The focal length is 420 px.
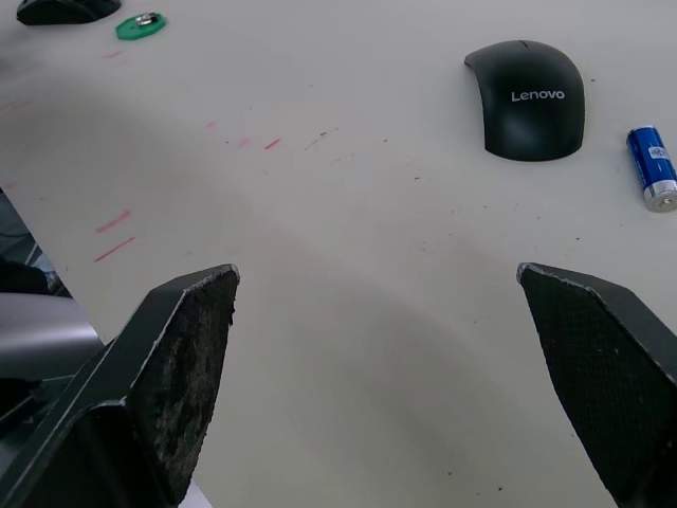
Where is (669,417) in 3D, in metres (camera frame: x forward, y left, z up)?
(0.057, -0.046, -0.023)

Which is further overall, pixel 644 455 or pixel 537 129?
pixel 537 129

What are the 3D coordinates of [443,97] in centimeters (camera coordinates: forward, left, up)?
(25.0, -6.5, 9.2)

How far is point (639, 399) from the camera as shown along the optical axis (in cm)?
6.2

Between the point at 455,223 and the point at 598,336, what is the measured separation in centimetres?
12.0

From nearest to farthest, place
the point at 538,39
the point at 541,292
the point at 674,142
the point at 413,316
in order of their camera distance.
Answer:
the point at 541,292, the point at 413,316, the point at 674,142, the point at 538,39

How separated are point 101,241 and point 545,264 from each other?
0.21 metres

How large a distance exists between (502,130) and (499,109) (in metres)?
0.01

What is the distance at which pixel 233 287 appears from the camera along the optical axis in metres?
0.10

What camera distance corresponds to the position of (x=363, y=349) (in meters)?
0.15

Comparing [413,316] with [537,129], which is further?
[537,129]

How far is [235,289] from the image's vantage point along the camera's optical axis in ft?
0.33

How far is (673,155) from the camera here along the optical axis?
0.19 metres

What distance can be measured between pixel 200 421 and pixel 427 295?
0.11 metres

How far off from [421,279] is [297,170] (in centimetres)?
9.8

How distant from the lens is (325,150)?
9.29 inches

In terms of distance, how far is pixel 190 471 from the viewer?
0.07 m

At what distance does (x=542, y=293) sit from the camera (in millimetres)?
92

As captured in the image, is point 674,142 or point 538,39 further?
point 538,39

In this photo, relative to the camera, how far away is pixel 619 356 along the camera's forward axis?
66 millimetres

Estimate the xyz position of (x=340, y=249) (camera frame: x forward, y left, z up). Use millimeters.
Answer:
(189, -2, 1)

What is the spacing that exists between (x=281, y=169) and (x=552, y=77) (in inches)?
5.88

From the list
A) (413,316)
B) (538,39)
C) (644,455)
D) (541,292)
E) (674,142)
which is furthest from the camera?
(538,39)
